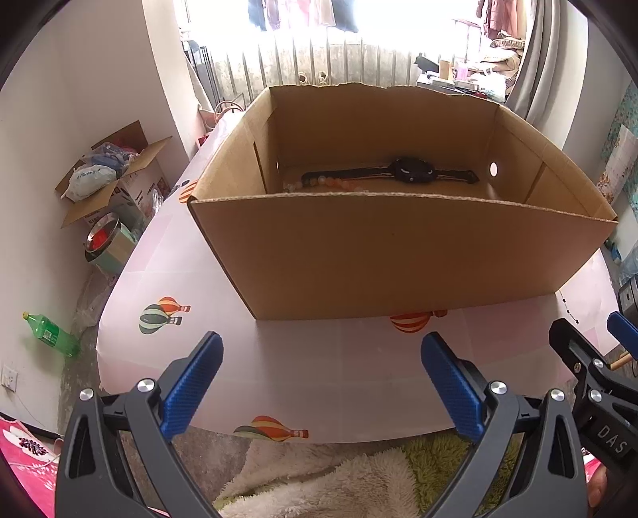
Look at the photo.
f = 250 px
Measure the straight-line distance from the black wristwatch near 411,172 to the open cardboard box near 399,255. In meters, please. Reply in plain English. That's roughly 0.188 meters.
Estimate how far from the lens the open cardboard box near 399,255 is. In meters, please. Reply in plain English. Estimated at 0.114 meters.
Compared to the pink table near 319,367, how much farther from the lens is the black wristwatch near 411,172? In meters, please. Reply in plain English. The black wristwatch near 411,172 sits 0.100 meters further back.
Point 192,185 is how far from the camera? In meters, please. Reply in plain English. Depth: 0.302 meters.
How far is point 523,248 away from the pink table near 319,367? In meters, please. Reply in plain English. roughly 0.151 meters
How far does point 471,315 lie from the point of view of this shot? In meters, please. Reply in plain English. It's 0.168 meters away.
